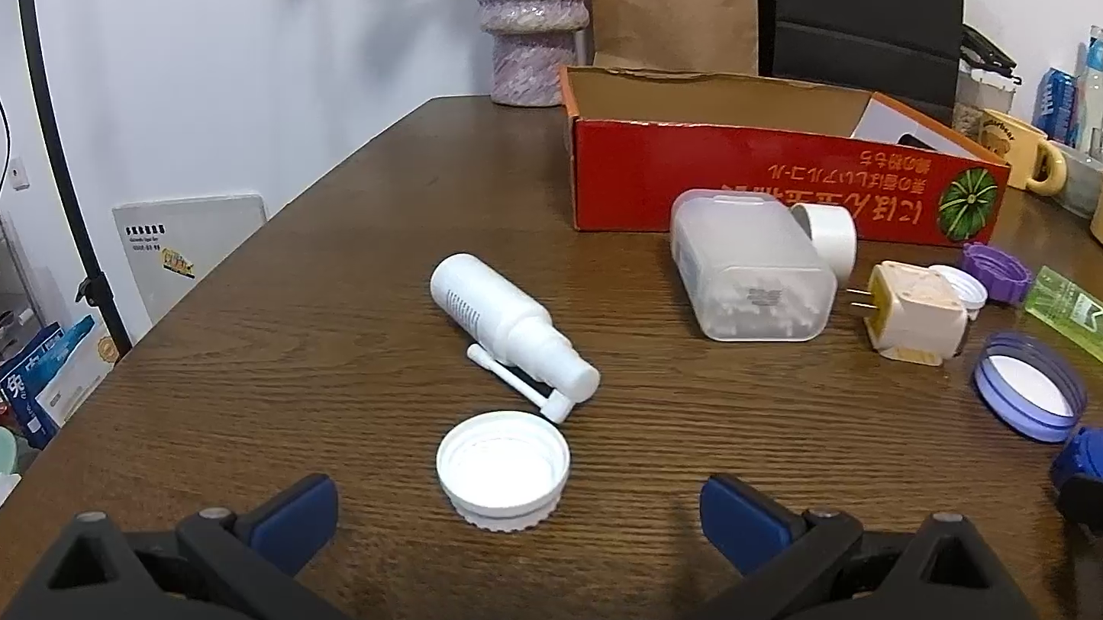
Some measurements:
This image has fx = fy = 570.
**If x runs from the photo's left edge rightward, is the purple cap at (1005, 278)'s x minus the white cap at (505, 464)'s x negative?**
No.

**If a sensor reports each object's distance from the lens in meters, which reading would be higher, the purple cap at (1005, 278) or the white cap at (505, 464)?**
The purple cap.

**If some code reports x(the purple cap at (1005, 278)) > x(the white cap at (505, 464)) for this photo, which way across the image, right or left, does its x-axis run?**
Right.

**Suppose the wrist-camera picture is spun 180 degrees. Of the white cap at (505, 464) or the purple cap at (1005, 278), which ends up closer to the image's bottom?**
The purple cap.

